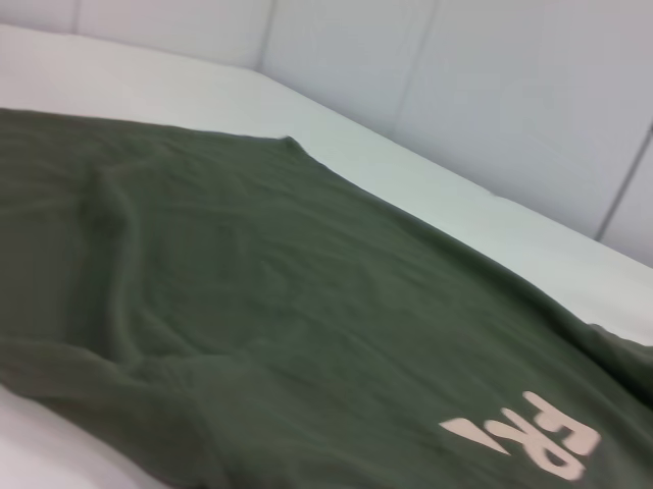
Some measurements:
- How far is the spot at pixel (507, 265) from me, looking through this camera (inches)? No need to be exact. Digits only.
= 24
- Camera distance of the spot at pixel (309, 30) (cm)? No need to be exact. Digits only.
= 117
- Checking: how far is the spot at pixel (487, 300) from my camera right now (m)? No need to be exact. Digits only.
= 0.51
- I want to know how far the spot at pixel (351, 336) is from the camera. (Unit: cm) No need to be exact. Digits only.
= 38
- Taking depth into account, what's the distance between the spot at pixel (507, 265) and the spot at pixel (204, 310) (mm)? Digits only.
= 369
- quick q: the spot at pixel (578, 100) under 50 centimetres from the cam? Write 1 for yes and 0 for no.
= 0
